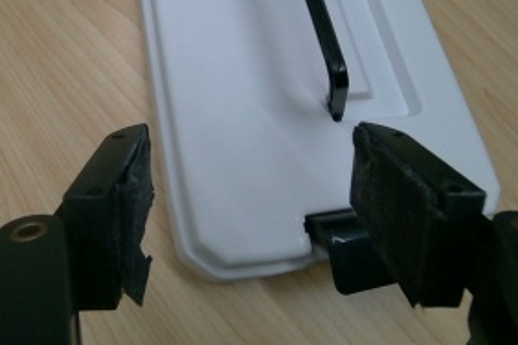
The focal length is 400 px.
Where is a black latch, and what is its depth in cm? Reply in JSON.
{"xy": [329, 230], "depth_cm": 17.3}
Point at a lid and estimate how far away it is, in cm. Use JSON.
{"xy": [243, 89], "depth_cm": 20.4}
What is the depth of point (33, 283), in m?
0.055
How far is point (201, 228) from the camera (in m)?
0.171
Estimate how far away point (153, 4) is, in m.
0.221
